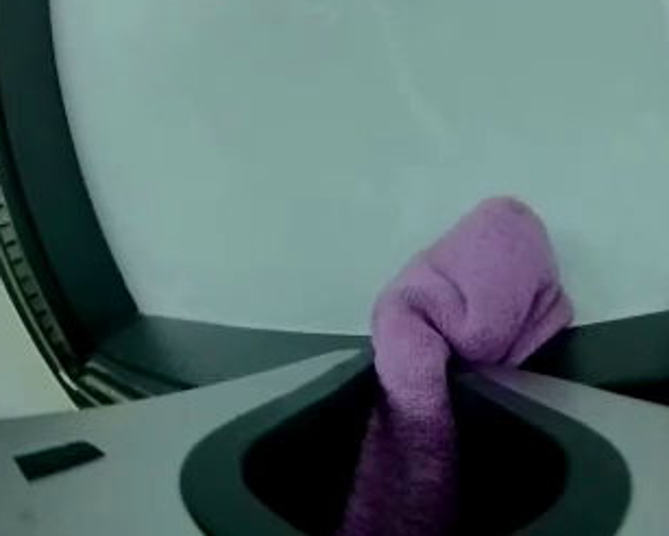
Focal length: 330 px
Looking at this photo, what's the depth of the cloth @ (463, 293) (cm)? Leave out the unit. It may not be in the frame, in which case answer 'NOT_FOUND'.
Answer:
9.9
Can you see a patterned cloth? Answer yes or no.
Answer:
no
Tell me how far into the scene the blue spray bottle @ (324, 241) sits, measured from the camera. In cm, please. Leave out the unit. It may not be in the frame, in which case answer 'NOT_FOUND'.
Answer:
NOT_FOUND
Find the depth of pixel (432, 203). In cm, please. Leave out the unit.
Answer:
12.4
